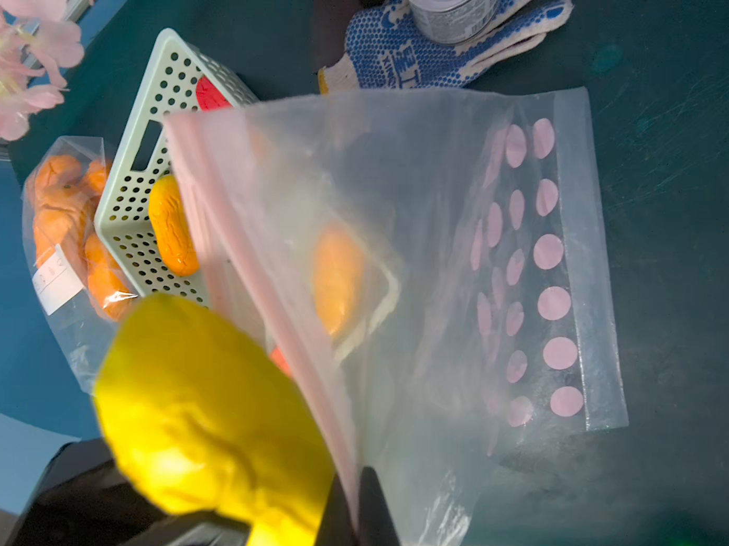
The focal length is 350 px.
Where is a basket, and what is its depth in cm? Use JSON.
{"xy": [177, 64], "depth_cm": 36.8}
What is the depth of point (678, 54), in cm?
24.7
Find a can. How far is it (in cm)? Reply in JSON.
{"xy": [449, 20], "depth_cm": 27.0}
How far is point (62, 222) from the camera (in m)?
0.449
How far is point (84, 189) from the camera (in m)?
0.454
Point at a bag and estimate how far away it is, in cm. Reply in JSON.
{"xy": [86, 295], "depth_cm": 47.8}
